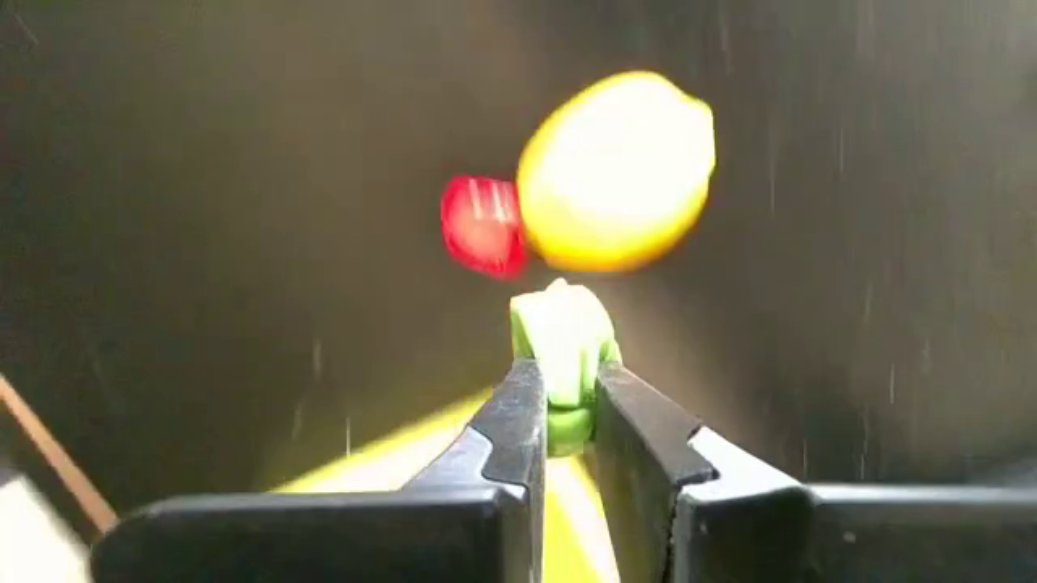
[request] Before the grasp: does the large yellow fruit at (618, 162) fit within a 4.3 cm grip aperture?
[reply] nope
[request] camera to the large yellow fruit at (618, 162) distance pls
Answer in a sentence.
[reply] From where the picture was taken, the large yellow fruit at (618, 162) is about 16.8 cm away.
